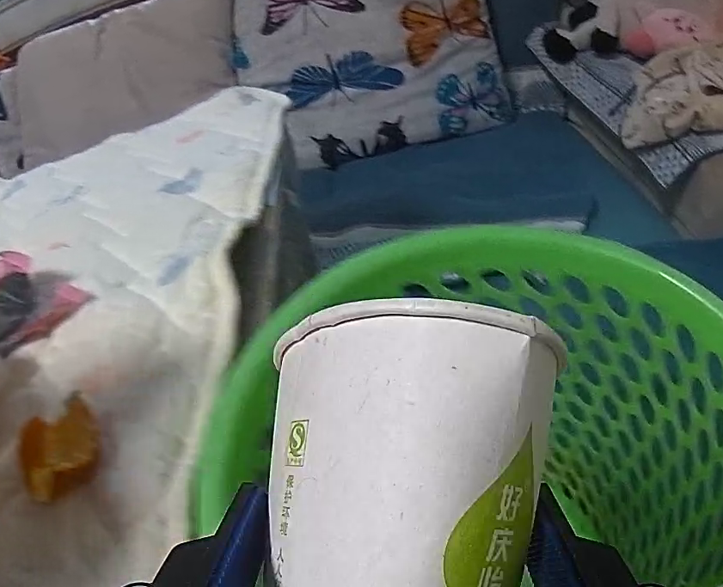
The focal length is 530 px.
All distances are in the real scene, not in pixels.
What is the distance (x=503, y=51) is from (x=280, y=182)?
96.7 cm

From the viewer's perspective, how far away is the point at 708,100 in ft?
2.09

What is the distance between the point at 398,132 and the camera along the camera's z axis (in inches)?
43.21

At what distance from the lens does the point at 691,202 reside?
2.339 feet

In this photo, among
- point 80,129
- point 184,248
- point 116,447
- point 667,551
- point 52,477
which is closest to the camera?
point 52,477

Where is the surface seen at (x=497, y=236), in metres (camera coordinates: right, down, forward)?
(0.073, -0.032, 0.279)

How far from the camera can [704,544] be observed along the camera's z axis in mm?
219

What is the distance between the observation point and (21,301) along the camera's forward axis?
296 mm

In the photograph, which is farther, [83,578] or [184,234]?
[184,234]

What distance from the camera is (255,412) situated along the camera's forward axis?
222 mm

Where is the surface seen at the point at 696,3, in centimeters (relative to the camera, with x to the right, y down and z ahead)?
(65.8, -62.2, 80.0)

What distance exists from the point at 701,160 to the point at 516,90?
617 millimetres

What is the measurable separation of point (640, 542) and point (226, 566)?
322 millimetres

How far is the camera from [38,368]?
10.77 inches

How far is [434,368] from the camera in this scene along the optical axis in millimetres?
88

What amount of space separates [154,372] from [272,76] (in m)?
0.95

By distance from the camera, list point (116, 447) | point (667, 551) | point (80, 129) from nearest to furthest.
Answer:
point (116, 447) < point (667, 551) < point (80, 129)

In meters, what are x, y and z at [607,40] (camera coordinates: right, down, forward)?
(0.487, -0.534, 0.914)

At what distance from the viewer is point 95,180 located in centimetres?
47.4

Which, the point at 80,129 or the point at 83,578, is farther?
the point at 80,129

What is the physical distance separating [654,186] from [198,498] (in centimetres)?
86.3

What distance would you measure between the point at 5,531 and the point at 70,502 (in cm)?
4.3
